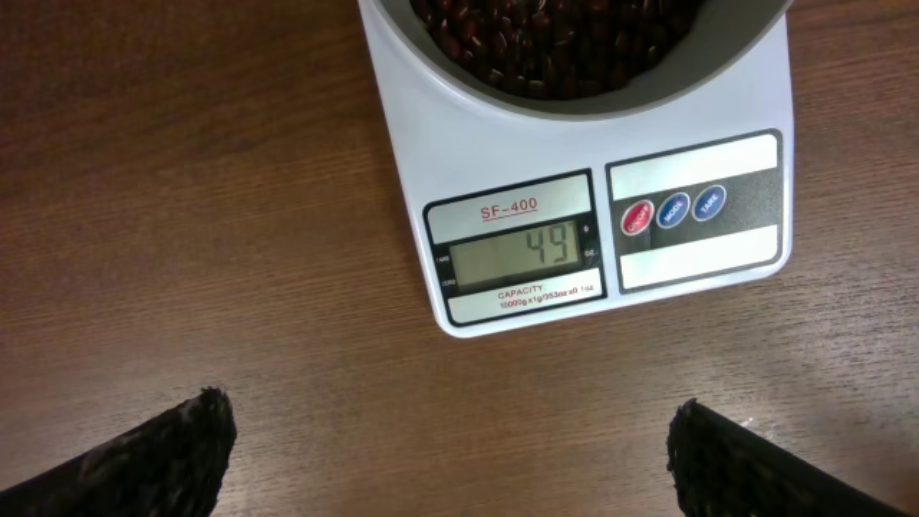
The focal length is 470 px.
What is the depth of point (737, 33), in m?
0.126
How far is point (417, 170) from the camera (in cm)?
18.3
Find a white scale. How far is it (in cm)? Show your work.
Position in the image: (582, 217)
Endpoints: (400, 169), (792, 141)
Apparent size = √((792 − 400)² + (169 − 141)²) = 393 px
Real size ≈ 15.3 cm
Depth = focal length × real size ÷ apparent size = 470 × 15.3 ÷ 393 = 18.3 cm
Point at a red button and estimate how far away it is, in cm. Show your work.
Position in the image: (639, 214)
Endpoints: (623, 232), (651, 204)
Apparent size = √((651 − 623)² + (232 − 204)²) = 40 px
Real size ≈ 1.6 cm
Depth = focal length × real size ÷ apparent size = 470 × 1.6 ÷ 40 = 18.8 cm
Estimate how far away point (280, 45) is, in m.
0.198
